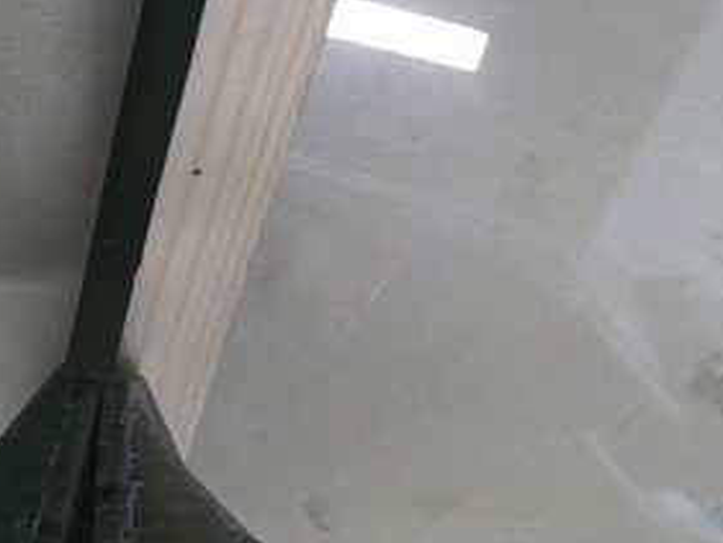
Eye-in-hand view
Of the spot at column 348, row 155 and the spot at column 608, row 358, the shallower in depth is the spot at column 348, row 155.
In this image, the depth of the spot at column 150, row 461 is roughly 10.5 cm.
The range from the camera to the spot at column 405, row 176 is 16.8 cm.
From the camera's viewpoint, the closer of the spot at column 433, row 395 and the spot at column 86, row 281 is the spot at column 86, row 281.
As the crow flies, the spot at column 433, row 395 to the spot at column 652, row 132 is 6.0 cm.
